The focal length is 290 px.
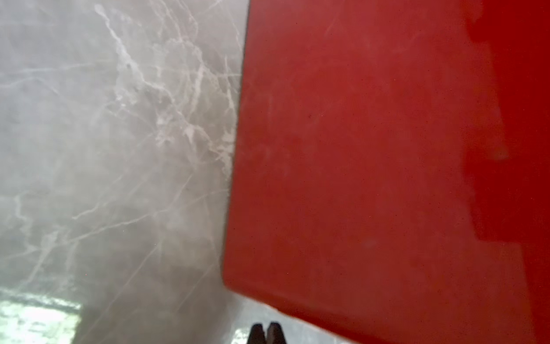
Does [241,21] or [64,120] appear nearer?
[64,120]

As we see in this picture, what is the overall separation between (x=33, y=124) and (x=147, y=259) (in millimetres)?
54

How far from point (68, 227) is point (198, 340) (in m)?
0.056

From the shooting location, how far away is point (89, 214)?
0.094 meters

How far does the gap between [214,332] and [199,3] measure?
0.123 m

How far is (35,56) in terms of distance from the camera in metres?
0.094

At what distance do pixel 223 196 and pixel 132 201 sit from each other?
3.2 cm

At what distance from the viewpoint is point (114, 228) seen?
96 millimetres

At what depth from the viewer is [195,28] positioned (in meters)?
0.121

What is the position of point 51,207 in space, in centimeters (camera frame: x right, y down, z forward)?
(-6.9, 1.0, 9.0)

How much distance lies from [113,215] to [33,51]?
0.057 m

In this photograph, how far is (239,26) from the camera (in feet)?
0.431

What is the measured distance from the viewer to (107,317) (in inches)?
3.61

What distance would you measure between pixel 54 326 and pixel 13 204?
3.6 centimetres

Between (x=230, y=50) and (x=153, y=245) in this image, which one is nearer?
(x=153, y=245)

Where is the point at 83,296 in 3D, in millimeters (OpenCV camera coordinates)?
(-59, 36, 90)

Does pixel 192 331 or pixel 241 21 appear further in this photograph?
pixel 241 21

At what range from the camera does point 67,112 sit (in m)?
0.096

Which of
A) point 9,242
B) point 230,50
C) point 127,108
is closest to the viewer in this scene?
point 9,242

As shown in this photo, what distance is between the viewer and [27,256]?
85 millimetres

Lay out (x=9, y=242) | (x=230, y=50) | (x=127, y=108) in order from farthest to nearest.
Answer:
(x=230, y=50) > (x=127, y=108) > (x=9, y=242)

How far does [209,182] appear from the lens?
113 millimetres

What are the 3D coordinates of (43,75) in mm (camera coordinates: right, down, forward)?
(-76, -30, 94)
